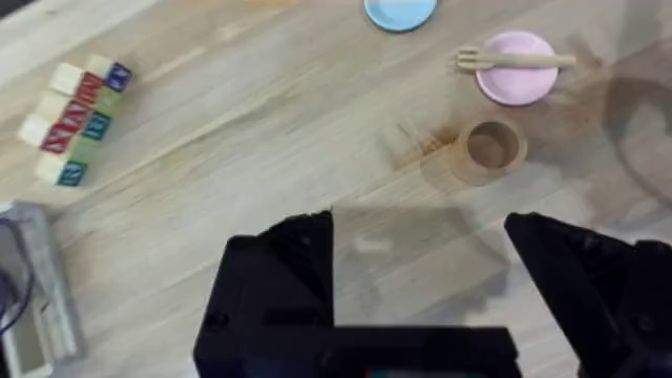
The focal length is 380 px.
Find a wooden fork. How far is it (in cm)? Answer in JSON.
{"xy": [516, 60], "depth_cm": 38.8}
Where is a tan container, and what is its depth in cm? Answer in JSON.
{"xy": [490, 147], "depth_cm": 38.3}
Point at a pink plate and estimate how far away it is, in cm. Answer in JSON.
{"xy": [517, 88], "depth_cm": 39.4}
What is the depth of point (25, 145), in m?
0.465
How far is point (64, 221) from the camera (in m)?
0.445
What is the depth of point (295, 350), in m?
0.098
